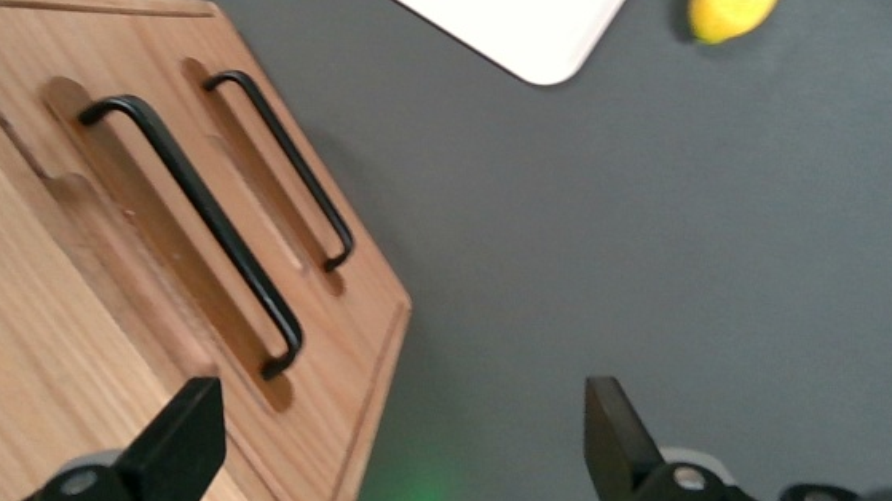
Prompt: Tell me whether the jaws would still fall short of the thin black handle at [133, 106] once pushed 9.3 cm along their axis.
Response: Yes.

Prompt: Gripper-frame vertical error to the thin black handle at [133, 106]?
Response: Up: 6.9 cm.

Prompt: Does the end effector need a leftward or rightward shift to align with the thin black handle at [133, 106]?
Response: left

